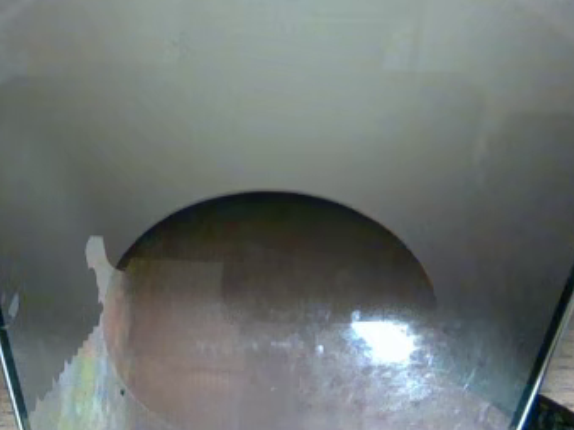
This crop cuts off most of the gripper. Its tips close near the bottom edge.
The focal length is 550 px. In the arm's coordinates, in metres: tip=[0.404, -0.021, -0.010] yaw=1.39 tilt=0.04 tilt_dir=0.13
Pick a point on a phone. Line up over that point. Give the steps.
Phone: at (295, 124)
Spot straight below the gripper: (242, 424)
Error right in the picture ~ 0.005 m
Error up in the picture ~ 0.056 m
Picture right, in the arm's axes = (cos(yaw), sin(yaw)) = (cos(1.39), sin(1.39)) = (0.180, 0.984)
Picture up, in the arm's axes = (-sin(yaw), cos(yaw)) = (-0.984, 0.180)
Move = error right * picture right + error up * picture up = 0.005 * (0.180, 0.984) + 0.056 * (-0.984, 0.180) = (-0.054, 0.015) m
Goal = tip + move = (0.404, -0.021) + (-0.054, 0.015) = (0.350, -0.006) m
Distance to move = sqrt((-0.054)**2 + 0.015**2) = 0.056 m
Lined up before the move (within 0.02 m)? 0.056 >= 0.02, so no
